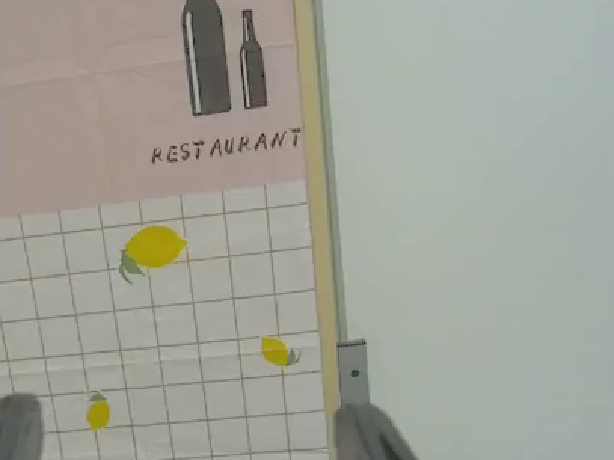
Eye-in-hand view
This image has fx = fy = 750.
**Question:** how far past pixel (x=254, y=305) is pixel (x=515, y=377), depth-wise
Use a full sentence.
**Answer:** The depth of pixel (x=515, y=377) minus the depth of pixel (x=254, y=305) comes out to 8 inches.

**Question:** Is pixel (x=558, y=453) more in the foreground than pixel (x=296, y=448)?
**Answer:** no

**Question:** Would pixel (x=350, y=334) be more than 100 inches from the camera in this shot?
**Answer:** no

